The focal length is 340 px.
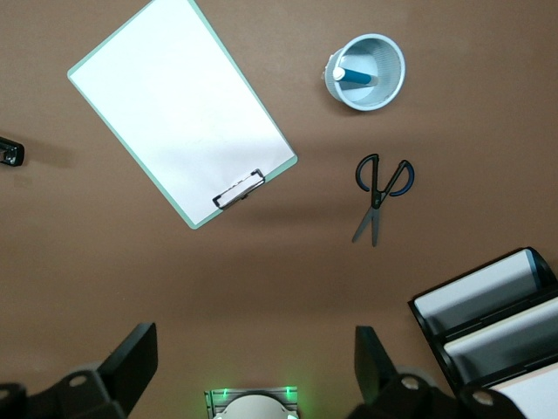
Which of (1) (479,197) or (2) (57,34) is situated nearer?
(2) (57,34)

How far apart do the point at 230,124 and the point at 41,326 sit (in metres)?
0.546

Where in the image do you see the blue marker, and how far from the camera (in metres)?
(354,76), 0.440 metres

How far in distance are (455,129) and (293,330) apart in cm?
46.4

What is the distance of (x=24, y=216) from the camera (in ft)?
1.907

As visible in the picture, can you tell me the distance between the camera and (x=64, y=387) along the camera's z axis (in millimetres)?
102

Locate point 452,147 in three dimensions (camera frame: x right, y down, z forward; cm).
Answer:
(28.0, -10.5, 55.0)

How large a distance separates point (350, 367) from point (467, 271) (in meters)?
0.302

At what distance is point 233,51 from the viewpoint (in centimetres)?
50.1

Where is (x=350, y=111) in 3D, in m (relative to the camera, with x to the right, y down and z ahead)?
(0.109, -0.157, 0.531)

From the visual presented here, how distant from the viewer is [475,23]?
491 mm

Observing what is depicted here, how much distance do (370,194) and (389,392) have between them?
0.495 metres

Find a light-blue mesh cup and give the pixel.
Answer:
[384, 86]

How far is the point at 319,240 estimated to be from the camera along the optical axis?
60.1 cm

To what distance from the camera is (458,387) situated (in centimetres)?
55.3

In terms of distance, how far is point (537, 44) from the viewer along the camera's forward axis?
500 mm

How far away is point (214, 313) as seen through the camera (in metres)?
0.649

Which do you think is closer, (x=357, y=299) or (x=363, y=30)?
(x=363, y=30)

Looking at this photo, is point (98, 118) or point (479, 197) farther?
point (479, 197)
